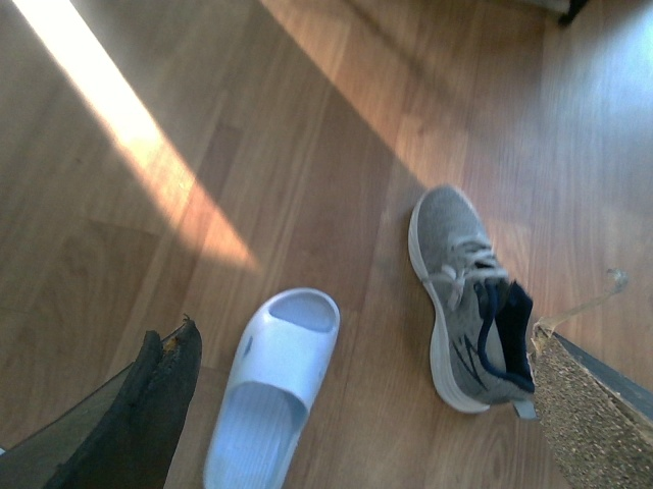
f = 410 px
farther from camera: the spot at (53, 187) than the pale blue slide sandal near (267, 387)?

yes

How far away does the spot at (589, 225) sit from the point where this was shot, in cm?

56.9 cm from the camera.

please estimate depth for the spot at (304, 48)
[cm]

61.4 cm from the camera.

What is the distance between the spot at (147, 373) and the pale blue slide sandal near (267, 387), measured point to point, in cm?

Somewhere around 39.0 cm.

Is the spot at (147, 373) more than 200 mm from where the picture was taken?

no

